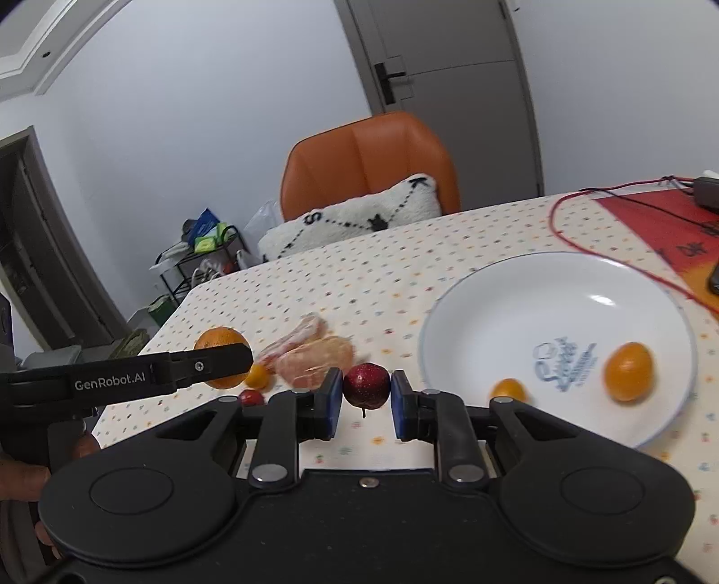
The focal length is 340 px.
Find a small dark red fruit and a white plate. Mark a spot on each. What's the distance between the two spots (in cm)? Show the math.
Small dark red fruit: pixel (365, 388), depth ~ 12.6 cm
White plate: pixel (530, 317), depth ~ 26.3 cm
Difference across the image ~ 14.0 cm
Depth difference = 26.3 - 12.6 = 13.7 cm
Straight-line distance = sqrt(difference across the image**2 + depth difference**2) = sqrt(14.0**2 + 13.7**2) = 19.6 cm
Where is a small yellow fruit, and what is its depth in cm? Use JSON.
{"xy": [510, 388], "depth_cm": 19.3}
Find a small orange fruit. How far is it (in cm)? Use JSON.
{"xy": [630, 365], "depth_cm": 15.6}
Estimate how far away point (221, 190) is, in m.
1.882
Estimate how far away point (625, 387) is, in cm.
15.5
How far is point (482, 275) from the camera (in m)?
0.285
